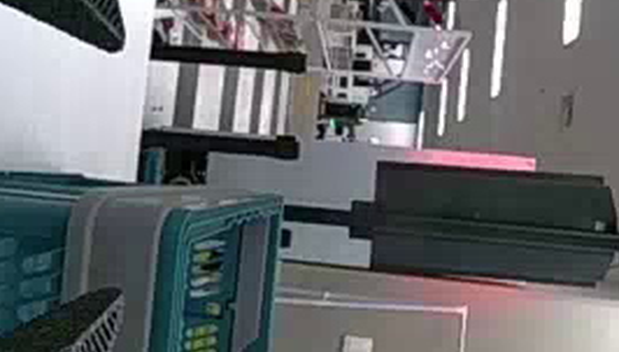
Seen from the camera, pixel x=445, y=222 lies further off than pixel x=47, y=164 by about 0.88 metres.
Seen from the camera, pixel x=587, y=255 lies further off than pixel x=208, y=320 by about 0.89 metres.
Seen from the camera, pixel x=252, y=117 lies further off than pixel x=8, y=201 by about 3.86 metres.
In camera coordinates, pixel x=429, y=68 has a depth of 2.19 metres.
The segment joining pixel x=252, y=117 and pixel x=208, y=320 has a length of 3.65 metres.
